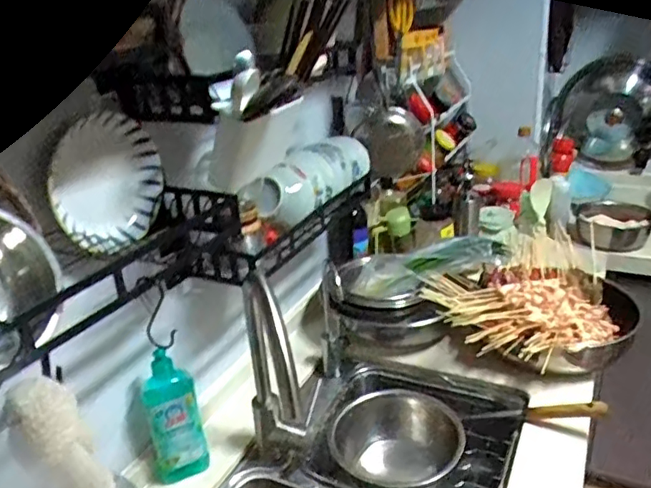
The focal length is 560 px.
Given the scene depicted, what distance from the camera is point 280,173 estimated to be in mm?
904

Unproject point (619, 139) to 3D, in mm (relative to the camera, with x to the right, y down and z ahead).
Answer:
(875, -310, 1672)

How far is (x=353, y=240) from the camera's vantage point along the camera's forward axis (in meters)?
1.271

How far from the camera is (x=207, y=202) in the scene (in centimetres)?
75.1

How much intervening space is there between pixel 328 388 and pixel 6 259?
2.102ft

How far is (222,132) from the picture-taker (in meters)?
0.681

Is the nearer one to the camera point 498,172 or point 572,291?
point 572,291

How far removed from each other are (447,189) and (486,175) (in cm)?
24.2

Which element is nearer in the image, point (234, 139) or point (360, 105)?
point (234, 139)

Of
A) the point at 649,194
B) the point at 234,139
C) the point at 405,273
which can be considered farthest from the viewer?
the point at 649,194

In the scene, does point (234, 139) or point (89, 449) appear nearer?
point (89, 449)

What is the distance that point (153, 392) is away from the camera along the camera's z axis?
0.789m

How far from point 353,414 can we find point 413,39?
885 millimetres

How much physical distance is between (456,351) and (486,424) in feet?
0.439

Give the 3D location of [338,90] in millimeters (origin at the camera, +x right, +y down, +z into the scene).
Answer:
(28, -330, 1206)

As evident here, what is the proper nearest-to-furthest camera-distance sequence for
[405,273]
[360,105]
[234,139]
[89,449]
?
[89,449] < [234,139] < [405,273] < [360,105]

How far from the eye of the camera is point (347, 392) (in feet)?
3.448

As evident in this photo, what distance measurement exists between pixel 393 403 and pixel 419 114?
29.32 inches

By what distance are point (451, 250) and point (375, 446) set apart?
1.299 ft

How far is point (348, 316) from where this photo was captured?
1064mm

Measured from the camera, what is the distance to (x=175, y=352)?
3.331 ft

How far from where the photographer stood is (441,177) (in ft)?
4.839

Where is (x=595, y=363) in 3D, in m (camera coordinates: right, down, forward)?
(0.450, 0.199, 0.935)
